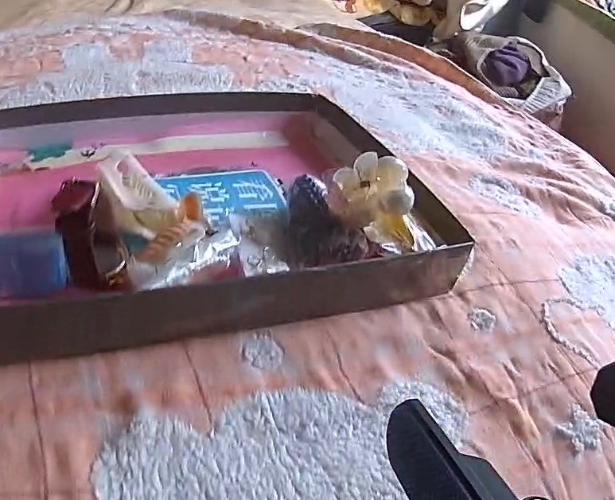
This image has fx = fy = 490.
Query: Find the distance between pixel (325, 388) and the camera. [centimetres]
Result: 23.8 cm.
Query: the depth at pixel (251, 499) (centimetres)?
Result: 18.2 cm.
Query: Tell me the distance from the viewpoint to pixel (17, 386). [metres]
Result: 0.187 m.
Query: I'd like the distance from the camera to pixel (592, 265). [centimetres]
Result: 38.7 cm.
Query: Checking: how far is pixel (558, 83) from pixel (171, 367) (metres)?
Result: 1.667 m.
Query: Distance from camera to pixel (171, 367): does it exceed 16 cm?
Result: Yes.
